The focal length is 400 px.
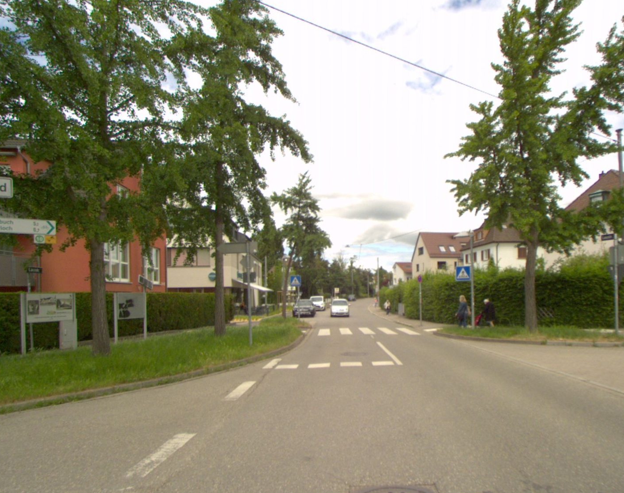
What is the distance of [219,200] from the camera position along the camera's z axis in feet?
46.5

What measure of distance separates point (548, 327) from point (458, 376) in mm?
10768

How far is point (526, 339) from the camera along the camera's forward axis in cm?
1291

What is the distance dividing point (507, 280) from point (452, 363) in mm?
9850

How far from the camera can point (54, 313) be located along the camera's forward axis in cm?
1139

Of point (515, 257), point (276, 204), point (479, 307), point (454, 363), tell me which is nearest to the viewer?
point (454, 363)

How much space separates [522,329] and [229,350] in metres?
10.4

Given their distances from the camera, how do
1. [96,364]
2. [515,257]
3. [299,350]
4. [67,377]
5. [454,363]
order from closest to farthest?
[67,377]
[96,364]
[454,363]
[299,350]
[515,257]

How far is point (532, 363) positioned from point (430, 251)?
5895 cm

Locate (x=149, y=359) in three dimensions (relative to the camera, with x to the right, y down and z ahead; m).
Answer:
(-3.68, 2.62, 9.41)

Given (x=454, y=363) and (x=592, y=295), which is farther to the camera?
(x=592, y=295)

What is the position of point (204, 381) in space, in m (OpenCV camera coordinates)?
(-2.25, 2.93, 8.61)

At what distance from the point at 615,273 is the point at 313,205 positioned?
14.6 m

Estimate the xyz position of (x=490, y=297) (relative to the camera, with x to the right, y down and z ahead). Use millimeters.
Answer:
(8648, 2456, 18397)

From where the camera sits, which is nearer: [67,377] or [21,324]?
[67,377]

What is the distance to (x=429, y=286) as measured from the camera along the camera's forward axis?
2410 centimetres

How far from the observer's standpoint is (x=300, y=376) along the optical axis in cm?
868

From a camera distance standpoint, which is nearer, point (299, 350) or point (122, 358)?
point (122, 358)

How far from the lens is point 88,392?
7.07 metres

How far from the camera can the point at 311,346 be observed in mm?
14101

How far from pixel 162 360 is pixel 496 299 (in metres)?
15.1

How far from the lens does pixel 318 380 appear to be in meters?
8.10

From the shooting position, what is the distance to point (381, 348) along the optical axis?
12718mm
